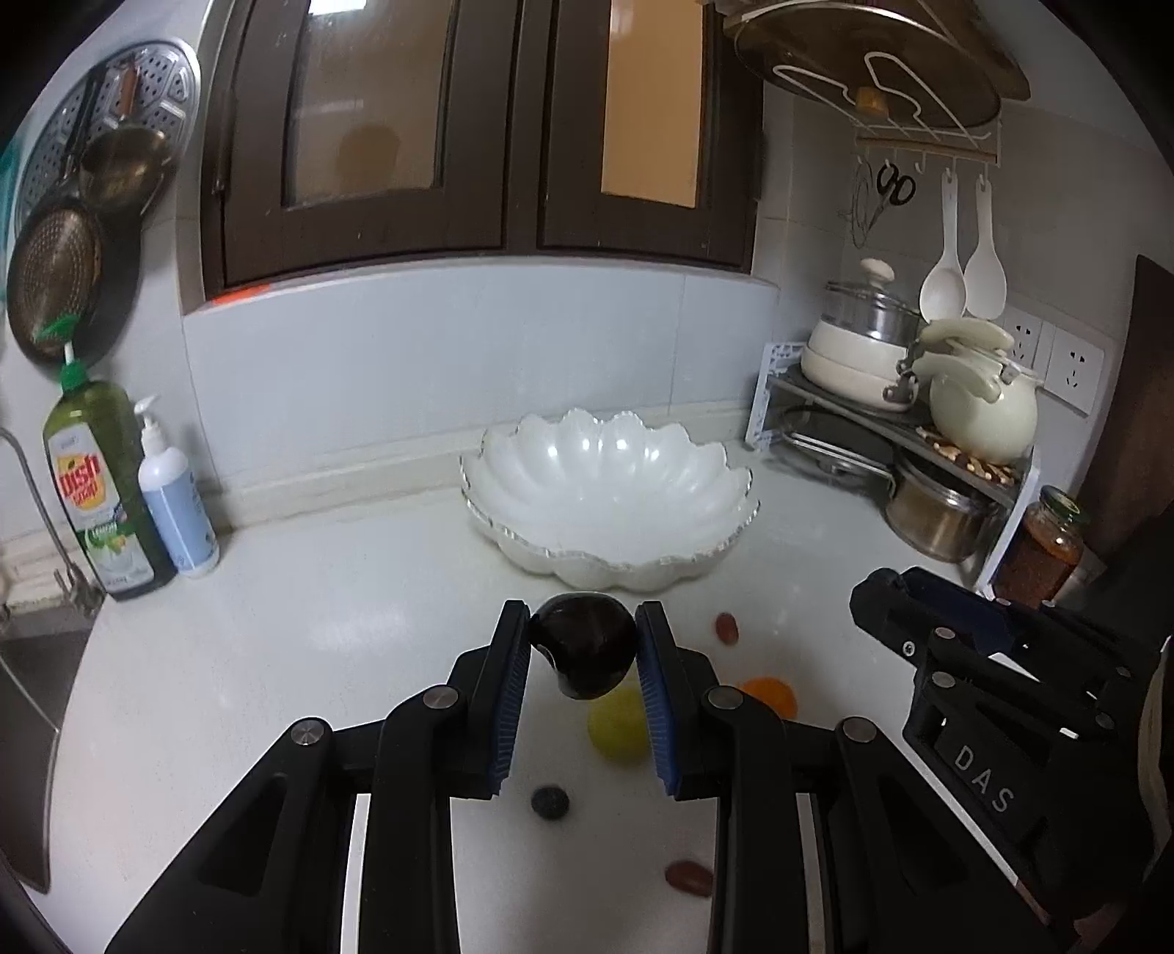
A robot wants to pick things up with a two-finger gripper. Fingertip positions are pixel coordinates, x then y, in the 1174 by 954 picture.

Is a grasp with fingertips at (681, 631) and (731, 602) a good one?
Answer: No

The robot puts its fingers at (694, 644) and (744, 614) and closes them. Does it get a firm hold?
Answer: Yes

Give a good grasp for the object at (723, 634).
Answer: [[704, 637], [743, 627]]

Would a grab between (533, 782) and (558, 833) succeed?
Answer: Yes

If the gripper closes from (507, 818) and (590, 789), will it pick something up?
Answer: Yes

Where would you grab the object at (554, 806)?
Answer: [[514, 804], [588, 805]]

